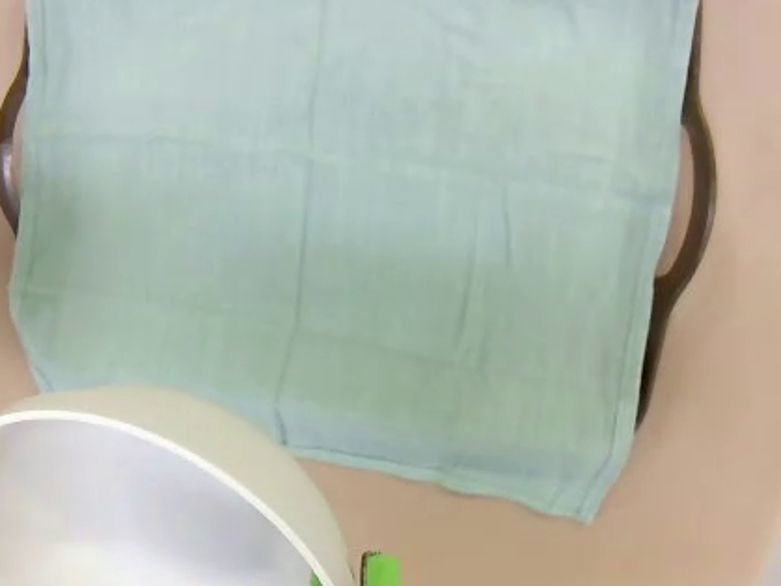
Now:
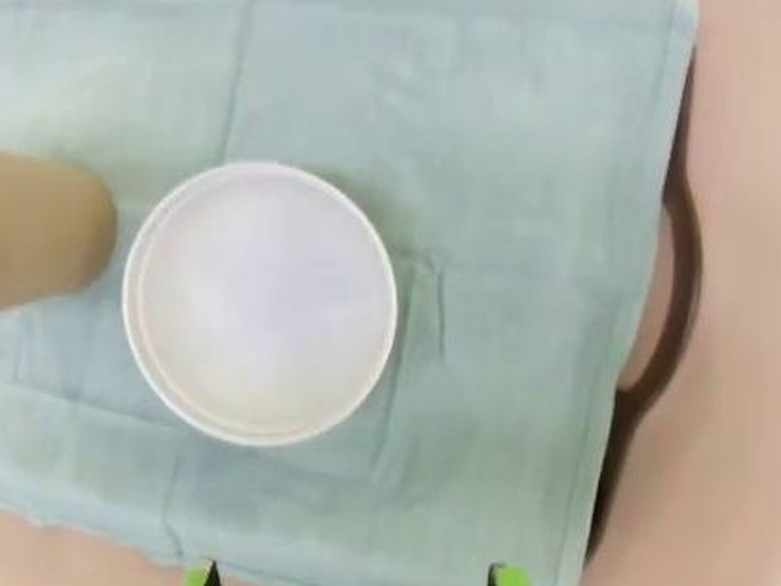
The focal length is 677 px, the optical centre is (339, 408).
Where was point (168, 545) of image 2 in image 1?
[275, 435]
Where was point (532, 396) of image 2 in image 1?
[583, 285]
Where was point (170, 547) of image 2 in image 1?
[276, 437]
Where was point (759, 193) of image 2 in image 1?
[764, 113]
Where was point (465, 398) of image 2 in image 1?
[528, 289]
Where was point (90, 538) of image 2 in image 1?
hidden
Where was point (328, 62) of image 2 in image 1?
[399, 14]
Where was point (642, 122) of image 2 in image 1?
[662, 56]
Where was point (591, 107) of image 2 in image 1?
[620, 45]
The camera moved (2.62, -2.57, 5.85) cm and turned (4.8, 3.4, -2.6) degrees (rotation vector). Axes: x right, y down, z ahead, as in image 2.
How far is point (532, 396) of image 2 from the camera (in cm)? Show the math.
Match in image 1: (583, 285)
Lens distortion: too large to triangulate
Depth ≈ 30.0 cm
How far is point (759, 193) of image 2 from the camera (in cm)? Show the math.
Match in image 1: (764, 113)
Lens distortion: too large to triangulate
Depth ≈ 26.2 cm
